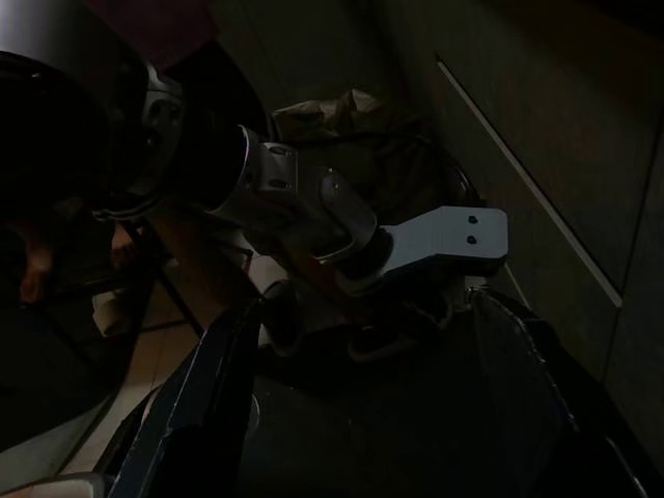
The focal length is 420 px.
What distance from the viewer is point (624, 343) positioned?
0.316 meters

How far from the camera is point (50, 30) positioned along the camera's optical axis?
0.171 meters

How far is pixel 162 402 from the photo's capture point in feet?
0.243

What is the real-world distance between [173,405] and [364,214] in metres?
0.238

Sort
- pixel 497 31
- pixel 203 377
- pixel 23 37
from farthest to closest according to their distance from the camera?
1. pixel 497 31
2. pixel 23 37
3. pixel 203 377

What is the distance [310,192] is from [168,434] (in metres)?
0.220

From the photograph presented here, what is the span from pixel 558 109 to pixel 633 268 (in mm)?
119

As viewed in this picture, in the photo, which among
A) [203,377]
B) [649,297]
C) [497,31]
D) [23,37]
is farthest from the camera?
[497,31]

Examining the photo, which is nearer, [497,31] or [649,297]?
[649,297]

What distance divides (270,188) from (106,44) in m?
0.110

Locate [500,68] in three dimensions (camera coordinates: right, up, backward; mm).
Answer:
(157, 163, -391)

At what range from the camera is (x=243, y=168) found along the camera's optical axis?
24.8cm

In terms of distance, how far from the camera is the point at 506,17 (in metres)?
0.336

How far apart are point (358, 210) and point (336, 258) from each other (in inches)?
1.53

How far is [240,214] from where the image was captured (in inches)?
10.39

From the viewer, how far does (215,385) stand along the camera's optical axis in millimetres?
78

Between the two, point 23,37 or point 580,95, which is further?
point 580,95

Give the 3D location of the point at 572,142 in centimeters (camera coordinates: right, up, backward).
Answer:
(16.7, 7.0, -29.1)

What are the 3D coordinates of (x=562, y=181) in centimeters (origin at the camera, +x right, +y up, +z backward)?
(18.2, 4.9, -33.0)

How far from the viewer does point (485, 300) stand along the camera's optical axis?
0.105 m

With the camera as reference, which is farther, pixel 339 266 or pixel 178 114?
pixel 339 266

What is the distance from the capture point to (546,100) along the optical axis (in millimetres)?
312

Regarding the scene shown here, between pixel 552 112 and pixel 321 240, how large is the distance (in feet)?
0.638
